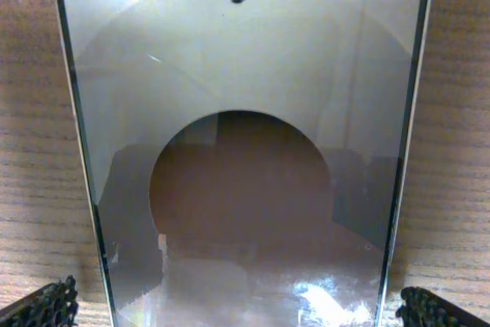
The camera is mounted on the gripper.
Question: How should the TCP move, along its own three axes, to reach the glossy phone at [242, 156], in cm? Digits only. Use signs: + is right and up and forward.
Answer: [0.0, 4.1, 1.0]

